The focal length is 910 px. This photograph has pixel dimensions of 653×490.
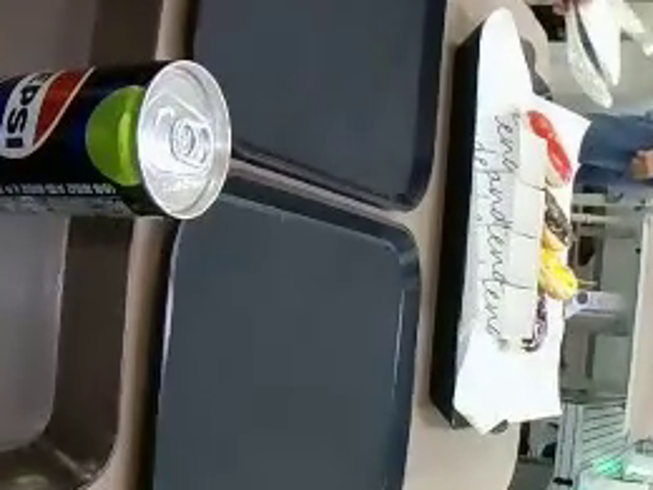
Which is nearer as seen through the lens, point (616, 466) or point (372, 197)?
point (372, 197)

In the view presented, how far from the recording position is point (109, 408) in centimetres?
40.5

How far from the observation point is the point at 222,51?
1.690 feet

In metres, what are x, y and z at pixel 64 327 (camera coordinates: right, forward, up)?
(-0.121, 0.407, -0.036)

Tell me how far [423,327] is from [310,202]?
0.24 m

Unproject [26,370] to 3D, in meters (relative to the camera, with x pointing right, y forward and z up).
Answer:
(-0.134, 0.389, -0.053)

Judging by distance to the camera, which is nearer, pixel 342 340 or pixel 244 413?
pixel 244 413

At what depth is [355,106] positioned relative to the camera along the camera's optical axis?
0.66 m

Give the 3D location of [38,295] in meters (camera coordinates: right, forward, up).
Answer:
(-0.129, 0.396, -0.020)

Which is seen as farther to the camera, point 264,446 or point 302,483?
point 302,483

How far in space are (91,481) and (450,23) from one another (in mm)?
573

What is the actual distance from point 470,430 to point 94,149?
73.3cm

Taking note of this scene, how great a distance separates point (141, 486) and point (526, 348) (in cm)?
58.3

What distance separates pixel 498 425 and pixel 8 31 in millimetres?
713

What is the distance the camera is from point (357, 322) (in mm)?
686

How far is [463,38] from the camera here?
0.86 meters

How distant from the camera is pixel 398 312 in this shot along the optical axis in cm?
74.8

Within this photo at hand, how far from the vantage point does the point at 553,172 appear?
38.42 inches

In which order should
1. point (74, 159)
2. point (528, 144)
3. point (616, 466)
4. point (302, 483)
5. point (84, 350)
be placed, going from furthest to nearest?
1. point (616, 466)
2. point (528, 144)
3. point (302, 483)
4. point (84, 350)
5. point (74, 159)

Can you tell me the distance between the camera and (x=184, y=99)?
290 mm

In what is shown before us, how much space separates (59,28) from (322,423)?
1.164 feet

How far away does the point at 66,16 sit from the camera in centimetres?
40.2

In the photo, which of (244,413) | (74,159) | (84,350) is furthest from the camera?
(244,413)
